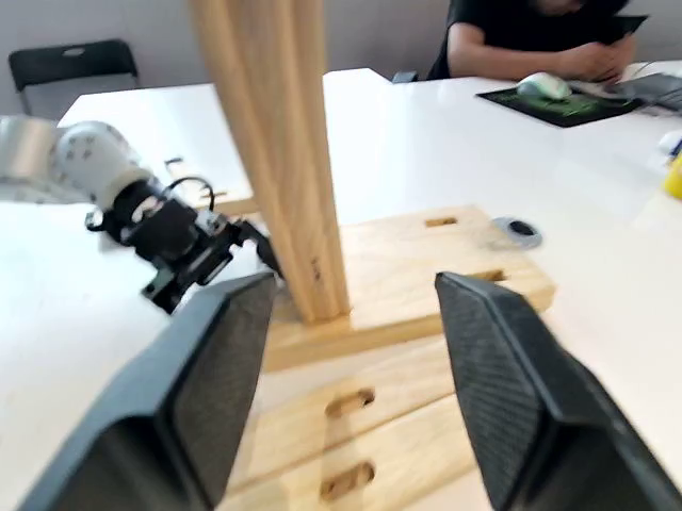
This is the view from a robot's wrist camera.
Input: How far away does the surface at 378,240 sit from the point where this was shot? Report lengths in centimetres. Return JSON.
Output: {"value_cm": 30.6}
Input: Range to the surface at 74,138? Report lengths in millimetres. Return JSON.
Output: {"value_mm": 231}
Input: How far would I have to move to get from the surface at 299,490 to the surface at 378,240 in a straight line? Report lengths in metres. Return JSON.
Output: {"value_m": 0.208}
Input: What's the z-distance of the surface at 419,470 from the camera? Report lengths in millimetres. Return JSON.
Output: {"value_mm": 166}
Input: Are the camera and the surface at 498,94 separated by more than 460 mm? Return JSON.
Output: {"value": true}
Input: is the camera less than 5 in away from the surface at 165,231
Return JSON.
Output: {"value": false}
